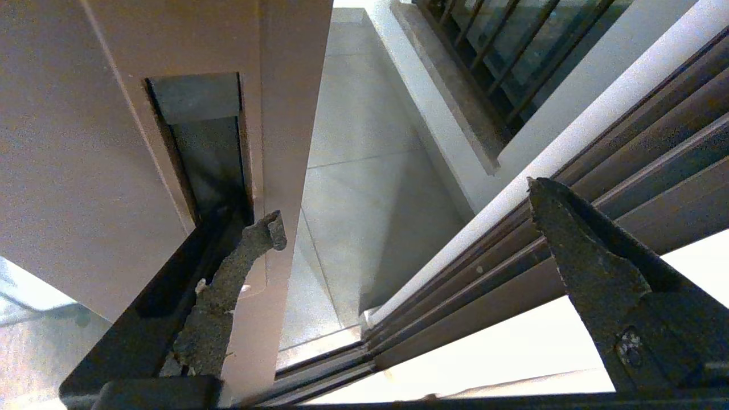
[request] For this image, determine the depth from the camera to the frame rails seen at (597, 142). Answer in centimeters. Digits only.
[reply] 36.5
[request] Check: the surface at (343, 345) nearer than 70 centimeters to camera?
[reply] no
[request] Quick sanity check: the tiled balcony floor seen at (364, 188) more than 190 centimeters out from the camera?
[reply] no
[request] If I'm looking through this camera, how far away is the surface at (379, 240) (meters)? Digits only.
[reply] 1.266
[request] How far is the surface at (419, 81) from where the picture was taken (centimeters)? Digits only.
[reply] 144.4
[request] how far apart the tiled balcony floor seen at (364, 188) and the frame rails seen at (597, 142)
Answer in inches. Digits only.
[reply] 39.4
